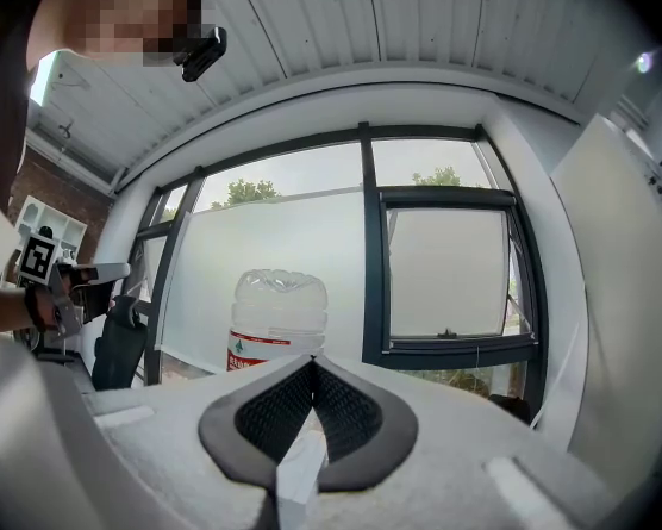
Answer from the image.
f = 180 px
> How much distance separates the camera from the bottle? Don't guess: give none if it isn't shown.
34.5 centimetres.
